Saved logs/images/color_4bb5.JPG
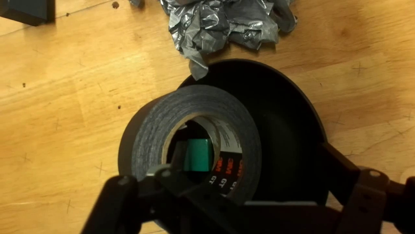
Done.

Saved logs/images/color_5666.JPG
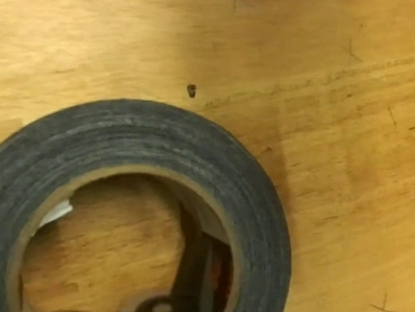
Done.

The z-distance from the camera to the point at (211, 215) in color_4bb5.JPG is 3.2 inches.
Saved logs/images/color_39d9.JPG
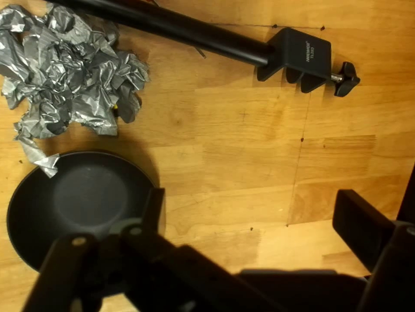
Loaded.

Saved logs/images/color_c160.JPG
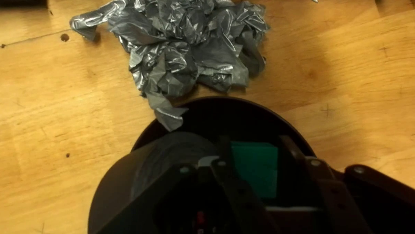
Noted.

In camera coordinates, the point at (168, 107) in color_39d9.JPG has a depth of 15.9 inches.
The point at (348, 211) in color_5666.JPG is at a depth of 10.8 inches.
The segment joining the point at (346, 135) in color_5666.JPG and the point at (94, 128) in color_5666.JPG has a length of 5.5 inches.
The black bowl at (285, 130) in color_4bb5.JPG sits 10.7 inches from the camera.
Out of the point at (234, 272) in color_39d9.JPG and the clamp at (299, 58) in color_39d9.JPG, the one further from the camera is the point at (234, 272) in color_39d9.JPG.
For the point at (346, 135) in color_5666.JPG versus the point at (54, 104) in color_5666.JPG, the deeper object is the point at (346, 135) in color_5666.JPG.
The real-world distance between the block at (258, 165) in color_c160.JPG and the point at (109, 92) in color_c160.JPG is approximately 8.0 inches.
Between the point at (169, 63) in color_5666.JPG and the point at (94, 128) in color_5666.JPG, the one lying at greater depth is the point at (169, 63) in color_5666.JPG.
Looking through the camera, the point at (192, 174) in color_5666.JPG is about 7.8 inches away.
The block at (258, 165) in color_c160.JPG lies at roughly 5.8 inches from the camera.
